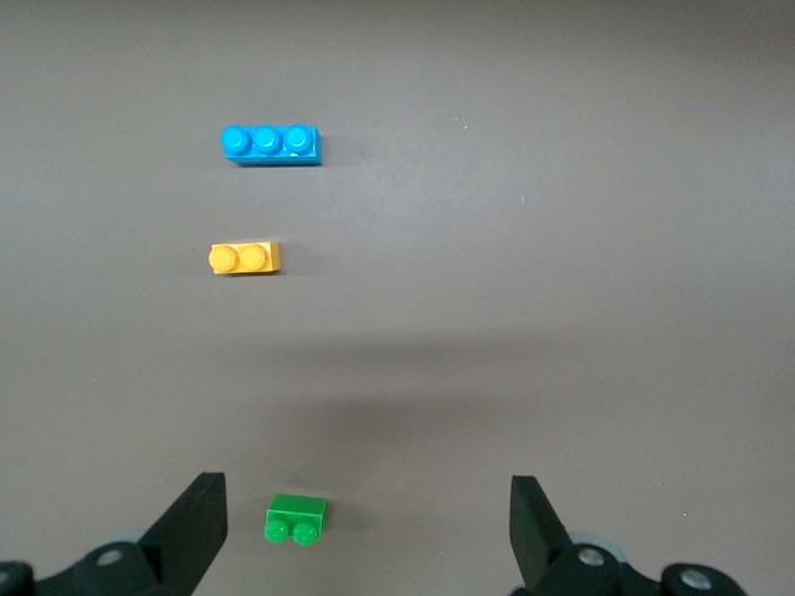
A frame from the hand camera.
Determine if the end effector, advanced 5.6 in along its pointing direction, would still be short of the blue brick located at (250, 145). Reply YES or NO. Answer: YES.
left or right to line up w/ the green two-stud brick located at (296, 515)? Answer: Left.
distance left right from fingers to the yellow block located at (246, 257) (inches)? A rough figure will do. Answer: Left: 6 in.
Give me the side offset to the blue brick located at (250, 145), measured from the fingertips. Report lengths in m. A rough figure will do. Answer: Left: 0.14 m.
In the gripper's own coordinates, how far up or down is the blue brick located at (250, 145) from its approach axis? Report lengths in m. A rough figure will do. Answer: Up: 0.19 m.
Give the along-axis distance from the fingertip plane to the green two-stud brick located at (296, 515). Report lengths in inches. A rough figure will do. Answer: 14 in.
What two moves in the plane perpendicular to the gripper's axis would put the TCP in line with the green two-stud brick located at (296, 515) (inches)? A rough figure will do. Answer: Left: 4 in, then down: 8 in.
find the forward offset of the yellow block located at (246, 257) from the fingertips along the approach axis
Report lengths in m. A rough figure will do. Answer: 0.34 m.
